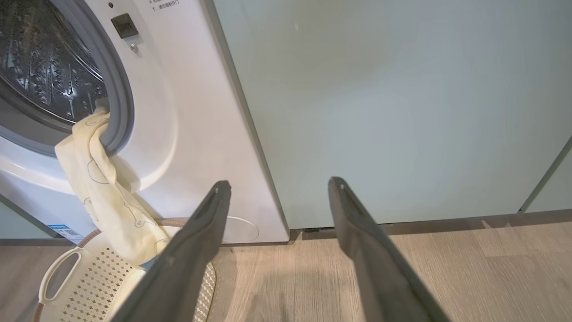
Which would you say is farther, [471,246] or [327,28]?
[471,246]

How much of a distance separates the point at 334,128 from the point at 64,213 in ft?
1.997

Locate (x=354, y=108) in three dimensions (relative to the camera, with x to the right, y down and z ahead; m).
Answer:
(0.082, -0.062, 0.286)

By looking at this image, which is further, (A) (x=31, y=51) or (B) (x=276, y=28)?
(A) (x=31, y=51)

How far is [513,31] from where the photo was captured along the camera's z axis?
0.219m

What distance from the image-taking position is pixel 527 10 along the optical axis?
8.10 inches

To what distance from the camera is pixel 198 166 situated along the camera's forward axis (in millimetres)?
368

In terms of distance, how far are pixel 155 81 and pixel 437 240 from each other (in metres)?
0.592

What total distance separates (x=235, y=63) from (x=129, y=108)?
0.603ft

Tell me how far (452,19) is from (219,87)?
0.804ft

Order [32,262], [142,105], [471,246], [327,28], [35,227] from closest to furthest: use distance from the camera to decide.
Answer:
[327,28]
[142,105]
[471,246]
[35,227]
[32,262]

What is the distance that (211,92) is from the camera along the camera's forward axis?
278 mm

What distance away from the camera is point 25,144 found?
15.14 inches

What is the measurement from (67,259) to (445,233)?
0.797 metres

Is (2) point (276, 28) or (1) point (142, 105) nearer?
(2) point (276, 28)

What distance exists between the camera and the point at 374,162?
0.347m

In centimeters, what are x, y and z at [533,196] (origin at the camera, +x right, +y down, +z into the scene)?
(41.2, 5.9, 38.6)

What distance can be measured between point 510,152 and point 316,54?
30.7 centimetres

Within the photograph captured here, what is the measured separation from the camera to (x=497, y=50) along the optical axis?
0.232 meters

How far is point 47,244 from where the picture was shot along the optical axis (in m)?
0.690

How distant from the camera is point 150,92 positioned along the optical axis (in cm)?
30.2

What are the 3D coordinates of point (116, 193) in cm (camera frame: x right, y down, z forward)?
(-29.7, 5.7, 40.5)

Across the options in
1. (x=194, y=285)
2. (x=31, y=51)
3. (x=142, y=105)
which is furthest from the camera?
(x=31, y=51)
